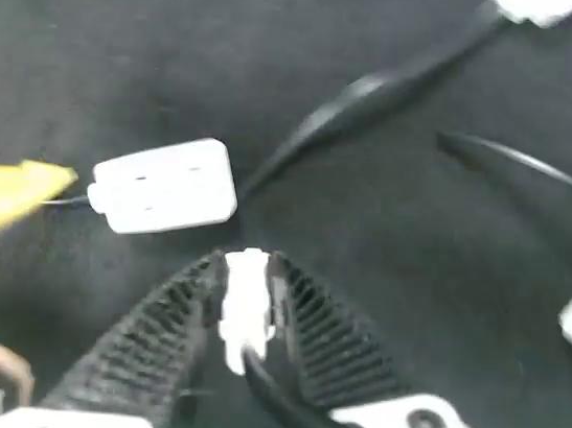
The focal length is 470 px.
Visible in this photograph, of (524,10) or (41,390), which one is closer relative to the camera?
(524,10)

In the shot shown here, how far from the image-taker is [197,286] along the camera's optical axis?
0.118 m

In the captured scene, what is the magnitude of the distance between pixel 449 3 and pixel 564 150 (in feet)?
0.243

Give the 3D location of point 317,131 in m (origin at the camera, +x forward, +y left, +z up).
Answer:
(0.198, -0.013, 0.035)

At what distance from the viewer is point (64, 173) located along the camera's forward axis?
15.3cm

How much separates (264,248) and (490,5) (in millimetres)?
134

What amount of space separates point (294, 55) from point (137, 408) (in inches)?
6.12

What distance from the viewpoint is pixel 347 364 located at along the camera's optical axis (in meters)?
0.093

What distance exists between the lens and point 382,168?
19.7cm

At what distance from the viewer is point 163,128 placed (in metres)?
0.203

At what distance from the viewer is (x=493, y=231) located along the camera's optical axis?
0.194 m

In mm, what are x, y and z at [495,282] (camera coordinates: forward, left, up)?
(194, -84, -27)

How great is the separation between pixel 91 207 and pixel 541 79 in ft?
0.635

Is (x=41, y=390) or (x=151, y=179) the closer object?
(x=151, y=179)

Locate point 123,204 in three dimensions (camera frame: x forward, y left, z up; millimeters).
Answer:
(186, 64, 4)

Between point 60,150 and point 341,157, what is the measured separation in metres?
0.123

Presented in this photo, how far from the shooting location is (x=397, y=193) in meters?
0.196

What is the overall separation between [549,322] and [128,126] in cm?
19.2

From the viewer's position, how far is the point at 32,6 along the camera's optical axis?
205 mm

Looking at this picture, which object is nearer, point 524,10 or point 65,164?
point 524,10

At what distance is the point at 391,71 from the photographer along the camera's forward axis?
0.195 m
